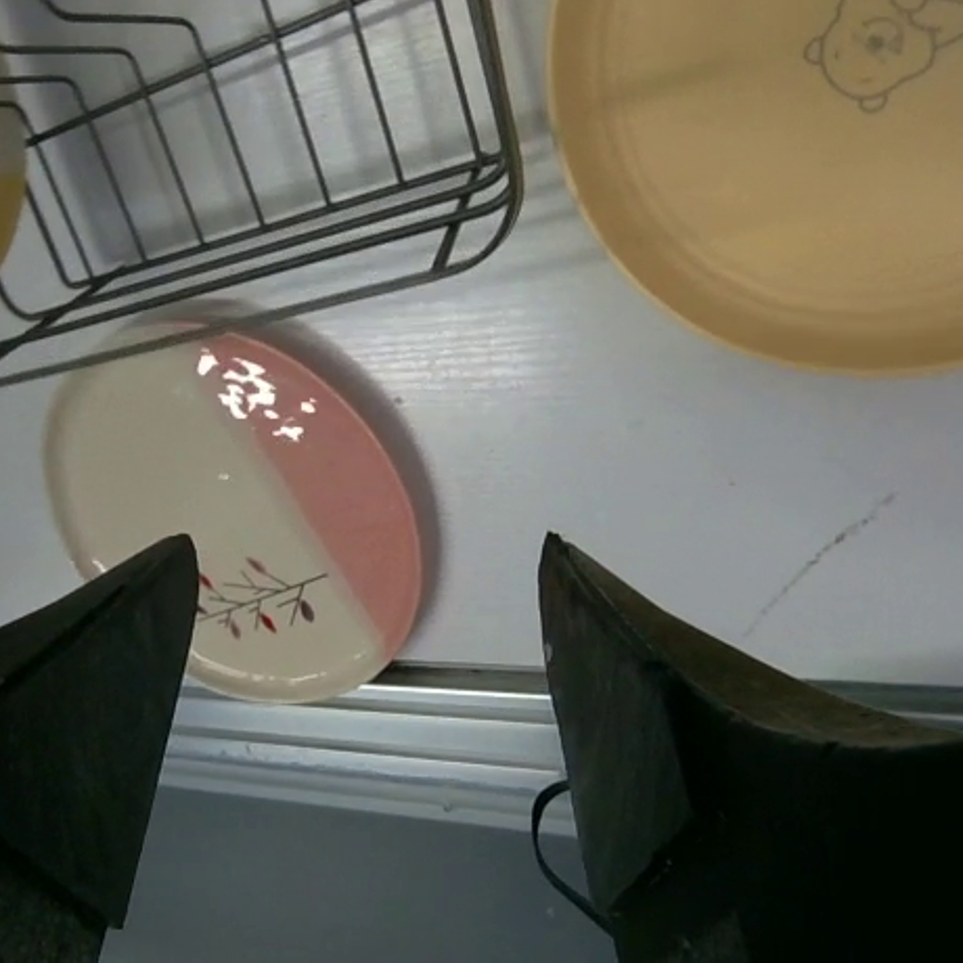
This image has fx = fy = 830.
Suppose you stand behind the camera facing the same way. Which shoulder, right or left, is the orange-yellow plate at (802, 145) closer to?
Right.
Which direction, left or right, would a camera pan that heads away from the orange-yellow plate at (802, 145)?
Left.
